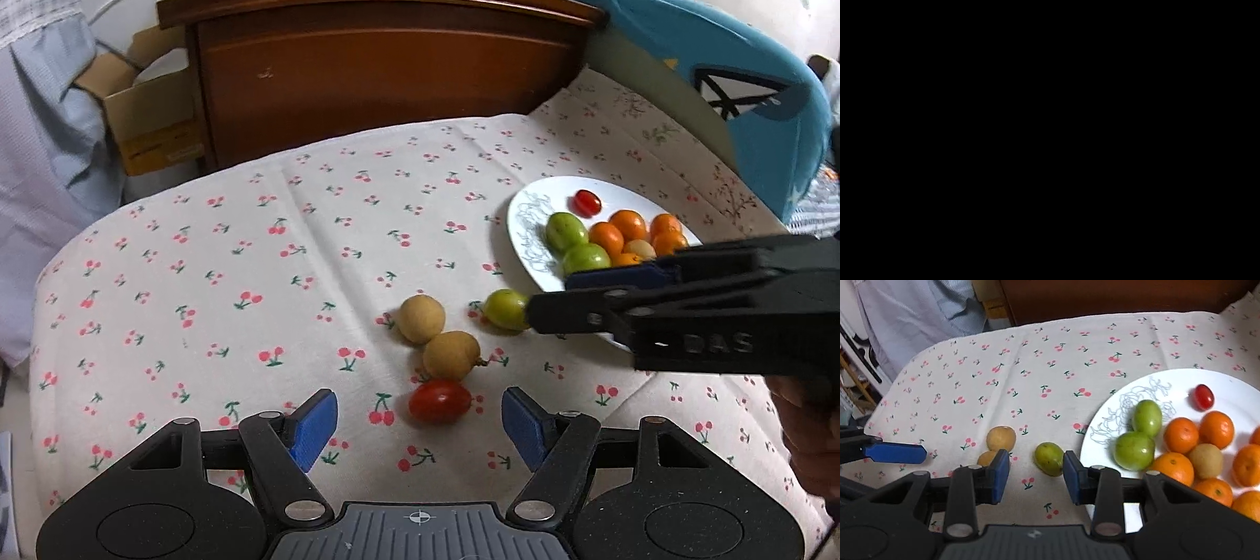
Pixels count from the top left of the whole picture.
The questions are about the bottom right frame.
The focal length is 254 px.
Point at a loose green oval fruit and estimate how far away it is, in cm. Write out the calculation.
Pixel: (1049, 458)
Opposite edges: (1046, 474), (1049, 441)
Size in pixels = √((1049 - 1046)² + (474 - 441)²) = 33 px
Real size ≈ 2.7 cm
Distance from the camera = focal length × real size / size in pixels = 254 × 2.7 / 33 = 20.8 cm
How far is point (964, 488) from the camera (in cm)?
7.8
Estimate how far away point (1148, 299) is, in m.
0.340
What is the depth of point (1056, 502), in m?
0.186
